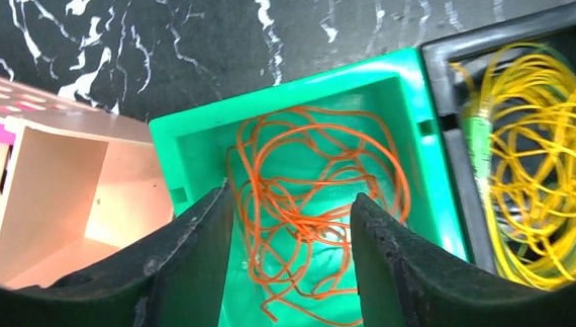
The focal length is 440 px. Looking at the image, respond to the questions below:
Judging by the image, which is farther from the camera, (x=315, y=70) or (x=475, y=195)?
(x=315, y=70)

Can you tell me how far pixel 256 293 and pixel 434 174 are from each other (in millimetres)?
136

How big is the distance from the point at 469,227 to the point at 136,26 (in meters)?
0.217

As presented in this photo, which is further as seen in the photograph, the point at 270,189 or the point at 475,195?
the point at 270,189

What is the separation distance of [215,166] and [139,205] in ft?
0.225

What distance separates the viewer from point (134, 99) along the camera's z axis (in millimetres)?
270

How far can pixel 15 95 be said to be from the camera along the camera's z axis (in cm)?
24.2

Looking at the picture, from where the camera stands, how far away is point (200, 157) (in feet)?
0.720

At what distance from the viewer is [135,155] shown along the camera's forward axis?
27.2 centimetres

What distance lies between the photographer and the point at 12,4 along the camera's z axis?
26.6cm

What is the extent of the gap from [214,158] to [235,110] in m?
0.064

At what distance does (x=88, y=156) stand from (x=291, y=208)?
122 millimetres

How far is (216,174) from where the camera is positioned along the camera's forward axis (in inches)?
9.47

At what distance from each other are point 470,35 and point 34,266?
0.241 meters

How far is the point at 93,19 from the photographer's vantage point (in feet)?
0.868

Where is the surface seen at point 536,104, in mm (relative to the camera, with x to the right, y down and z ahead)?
(140, -33, 241)

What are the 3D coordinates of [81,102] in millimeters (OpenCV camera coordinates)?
(-128, -38, 271)

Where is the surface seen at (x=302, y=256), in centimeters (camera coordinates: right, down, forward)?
(0.9, 5.7, 27.4)

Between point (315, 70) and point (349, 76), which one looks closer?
point (349, 76)

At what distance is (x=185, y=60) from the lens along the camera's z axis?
0.265m

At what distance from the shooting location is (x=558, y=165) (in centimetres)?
24.9
